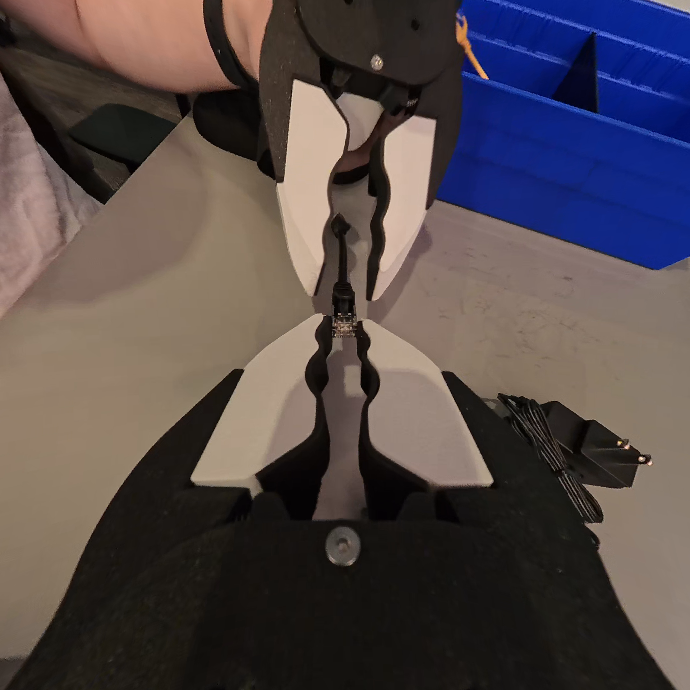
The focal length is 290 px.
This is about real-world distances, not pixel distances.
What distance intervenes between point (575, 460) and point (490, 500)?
16.7cm

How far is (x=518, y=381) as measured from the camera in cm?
22.7

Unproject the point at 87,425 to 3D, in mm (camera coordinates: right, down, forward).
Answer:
(-161, 50, 181)

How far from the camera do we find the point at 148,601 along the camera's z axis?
0.042 meters

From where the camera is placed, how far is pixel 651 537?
195 millimetres

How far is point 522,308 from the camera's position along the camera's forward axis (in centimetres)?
25.3

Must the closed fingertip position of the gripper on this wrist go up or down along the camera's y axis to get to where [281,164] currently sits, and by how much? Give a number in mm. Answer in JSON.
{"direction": "up", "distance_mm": 71}

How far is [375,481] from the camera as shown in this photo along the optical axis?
0.073 m

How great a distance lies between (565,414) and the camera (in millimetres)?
182

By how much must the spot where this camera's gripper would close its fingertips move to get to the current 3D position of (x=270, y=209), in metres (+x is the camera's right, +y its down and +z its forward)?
(-0.067, -0.111, 0.117)

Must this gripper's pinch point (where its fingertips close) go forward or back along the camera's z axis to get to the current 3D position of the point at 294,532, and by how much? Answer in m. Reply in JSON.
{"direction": "back", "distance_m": 0.092}

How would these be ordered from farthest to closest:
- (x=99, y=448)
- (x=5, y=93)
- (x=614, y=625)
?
(x=5, y=93) > (x=99, y=448) > (x=614, y=625)

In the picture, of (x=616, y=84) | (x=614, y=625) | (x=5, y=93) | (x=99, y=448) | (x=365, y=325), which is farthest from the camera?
(x=616, y=84)

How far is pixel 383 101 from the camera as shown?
143 millimetres

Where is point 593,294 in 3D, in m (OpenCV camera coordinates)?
(0.230, -0.047, 0.268)

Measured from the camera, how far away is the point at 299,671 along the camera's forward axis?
1.45 inches

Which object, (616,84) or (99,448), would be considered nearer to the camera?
(99,448)

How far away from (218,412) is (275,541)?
0.039 meters

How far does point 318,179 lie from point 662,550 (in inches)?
12.43

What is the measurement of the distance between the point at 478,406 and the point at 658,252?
32.7 centimetres

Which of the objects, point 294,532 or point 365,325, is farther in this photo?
point 365,325

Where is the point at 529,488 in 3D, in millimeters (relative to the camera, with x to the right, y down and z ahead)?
(40, 31, 62)

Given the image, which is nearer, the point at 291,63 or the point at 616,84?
the point at 291,63

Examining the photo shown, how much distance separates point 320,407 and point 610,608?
6.4cm

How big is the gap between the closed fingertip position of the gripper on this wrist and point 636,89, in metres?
0.439

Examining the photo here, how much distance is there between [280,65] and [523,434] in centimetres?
22.2

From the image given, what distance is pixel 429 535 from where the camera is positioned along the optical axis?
0.165ft
